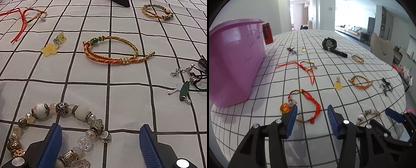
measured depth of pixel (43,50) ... 19 cm
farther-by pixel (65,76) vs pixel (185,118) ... 3 cm
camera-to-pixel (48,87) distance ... 15 cm
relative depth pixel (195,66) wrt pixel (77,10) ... -9 cm
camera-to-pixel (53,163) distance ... 9 cm
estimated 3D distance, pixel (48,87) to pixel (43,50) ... 6 cm
